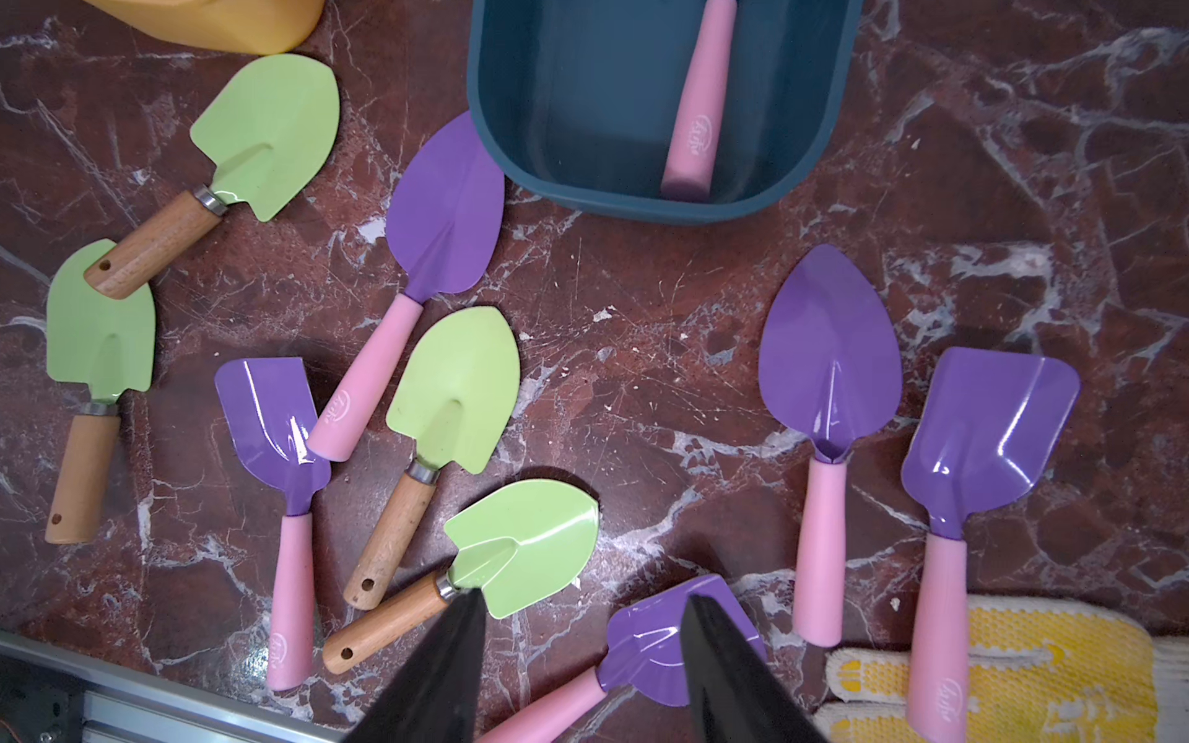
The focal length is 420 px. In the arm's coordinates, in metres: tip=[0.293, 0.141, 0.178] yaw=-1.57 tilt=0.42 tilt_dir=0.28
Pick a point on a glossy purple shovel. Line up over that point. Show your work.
Glossy purple shovel: pixel (262, 388)
Going straight down, the gripper lands at: (616, 441)
Offset right in the image ~ -0.226 m
Offset up in the image ~ 0.029 m
Image right, in the arm's axes = (cos(yaw), sin(yaw)) = (cos(-1.57), sin(-1.57)) = (0.001, -1.000)
Image up, in the arm's axes = (-sin(yaw), cos(yaw)) = (1.000, 0.001)
Move = offset right * image right + offset up * image up = -0.226 * (0.001, -1.000) + 0.029 * (1.000, 0.001) = (0.029, 0.226) m
Goal = tip + move = (0.293, 0.141) + (0.029, 0.226) = (0.322, 0.367) m
Length of the move = sqrt(0.029**2 + 0.226**2) = 0.228 m
Lined up before the move (within 0.02 m)? 0.228 >= 0.02, so no
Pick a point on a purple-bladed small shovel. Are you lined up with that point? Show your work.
Purple-bladed small shovel: pixel (641, 661)
Going straight down, the gripper lands at: (616, 441)
Offset right in the image ~ 0.018 m
Offset up in the image ~ -0.133 m
Image right, in the arm's axes = (cos(yaw), sin(yaw)) = (cos(-1.57), sin(-1.57)) = (0.001, -1.000)
Image up, in the arm's axes = (-sin(yaw), cos(yaw)) = (1.000, 0.001)
Move = offset right * image right + offset up * image up = 0.018 * (0.001, -1.000) + (-0.133) * (1.000, 0.001) = (-0.133, -0.018) m
Goal = tip + move = (0.293, 0.141) + (-0.133, -0.018) = (0.160, 0.123) m
Length of the move = sqrt((-0.133)**2 + (-0.018)**2) = 0.134 m
Lined up (within 0.02 m)? 0.134 >= 0.02, so no
